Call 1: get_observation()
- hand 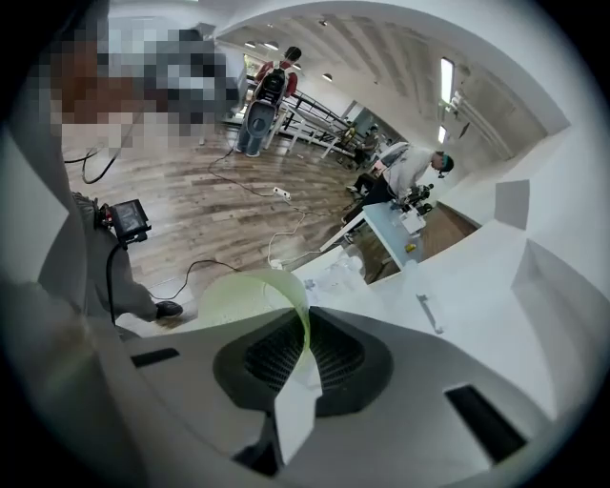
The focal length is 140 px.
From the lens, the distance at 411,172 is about 128 cm away.
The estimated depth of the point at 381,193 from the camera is 164 cm.
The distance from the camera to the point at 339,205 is 257 cm.
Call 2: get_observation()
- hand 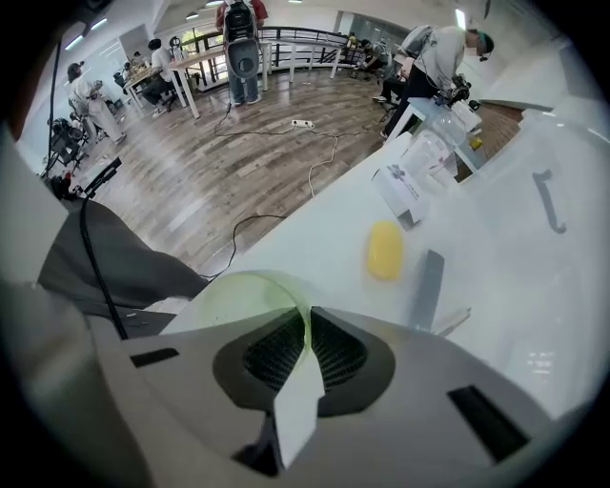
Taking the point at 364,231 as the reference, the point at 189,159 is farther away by 86 cm.
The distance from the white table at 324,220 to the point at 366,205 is 8 cm.
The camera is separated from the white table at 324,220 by 22 cm.
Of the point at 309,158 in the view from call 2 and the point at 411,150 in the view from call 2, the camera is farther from the point at 309,158 in the view from call 2.
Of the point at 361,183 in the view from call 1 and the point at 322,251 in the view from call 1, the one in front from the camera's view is the point at 322,251 in the view from call 1.
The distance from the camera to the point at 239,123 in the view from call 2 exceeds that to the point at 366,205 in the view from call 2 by 105 cm.
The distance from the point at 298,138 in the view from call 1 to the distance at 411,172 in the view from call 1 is 321 cm.
